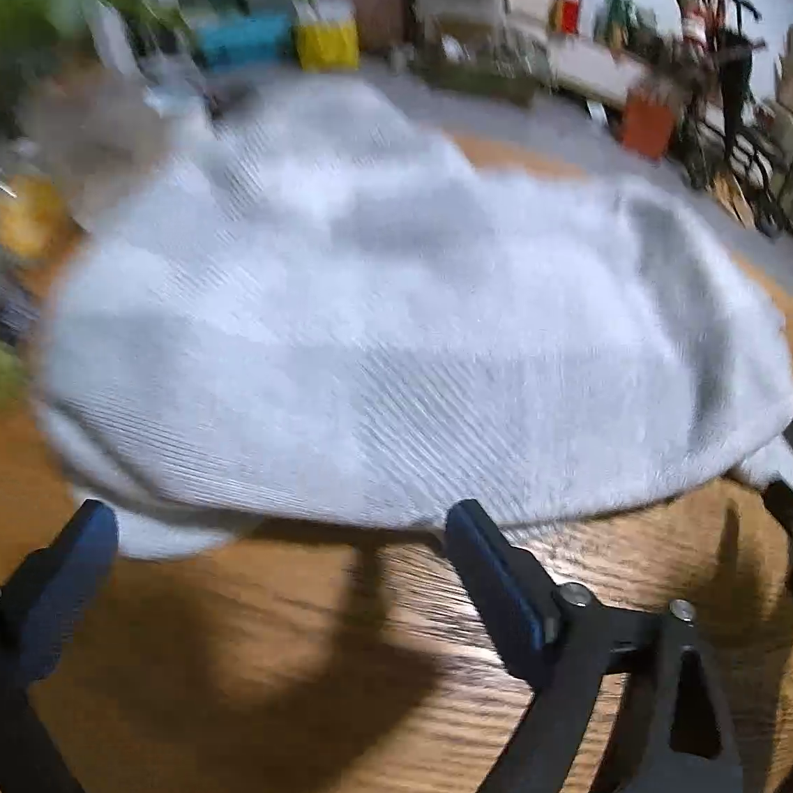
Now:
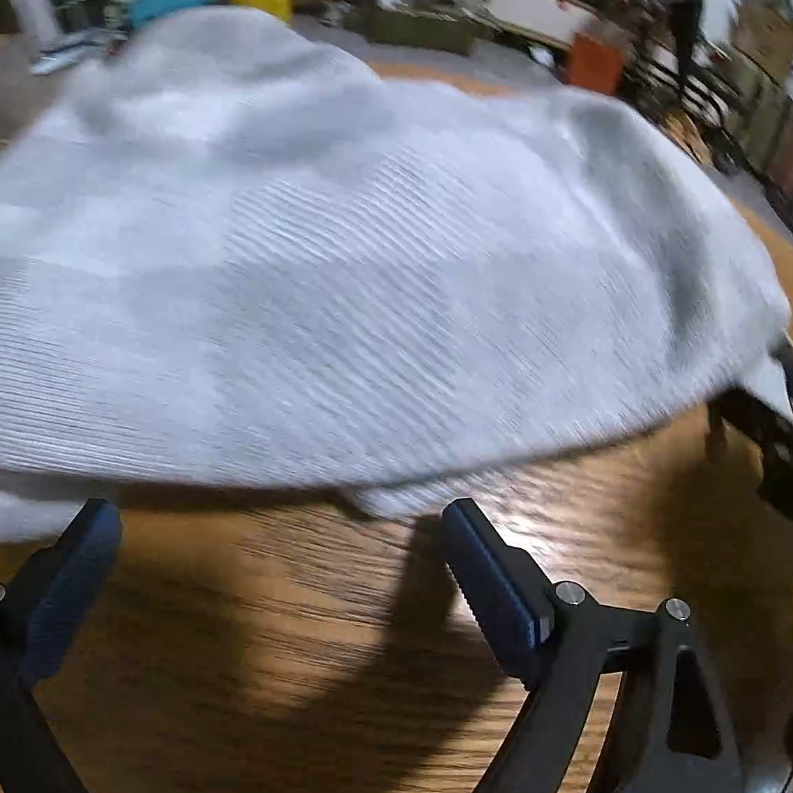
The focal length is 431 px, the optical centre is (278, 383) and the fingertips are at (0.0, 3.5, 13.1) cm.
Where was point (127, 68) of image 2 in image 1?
[252, 135]
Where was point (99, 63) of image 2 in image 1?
[214, 119]
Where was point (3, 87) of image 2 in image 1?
[110, 119]
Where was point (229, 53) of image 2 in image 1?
[345, 135]
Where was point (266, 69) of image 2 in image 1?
[377, 154]
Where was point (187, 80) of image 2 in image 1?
[308, 156]
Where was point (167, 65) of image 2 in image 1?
[289, 139]
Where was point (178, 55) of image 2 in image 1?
[299, 131]
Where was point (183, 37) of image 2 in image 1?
[305, 114]
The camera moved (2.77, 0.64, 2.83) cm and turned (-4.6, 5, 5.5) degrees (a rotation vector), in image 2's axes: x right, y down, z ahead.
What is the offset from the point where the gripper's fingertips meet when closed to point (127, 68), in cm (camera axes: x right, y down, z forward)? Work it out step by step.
Match in image 1: (252, 135)
Lens distortion: too large to triangulate
Depth ≈ 13.9 cm
Right of the camera ≈ -6.4 cm
Down from the camera ≈ -13.4 cm
From the fingertips = (right, down, depth) − fingertips = (-6.4, -13.4, 13.9) − (0.0, 3.5, 13.1) = (-6.4, -16.9, 0.8) cm
Would closing now pinch that exact spot? no
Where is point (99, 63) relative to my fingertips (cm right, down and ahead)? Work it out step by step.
Match in image 1: (214, 119)
Lens distortion: too large to triangulate
Depth ≈ 14.2 cm
Right of the camera ≈ -8.1 cm
Down from the camera ≈ -14.5 cm
From the fingertips = (right, down, depth) − fingertips = (-8.1, -14.5, 14.2) − (0.0, 3.5, 13.1) = (-8.1, -18.0, 1.1) cm
Would closing now pinch that exact spot? no
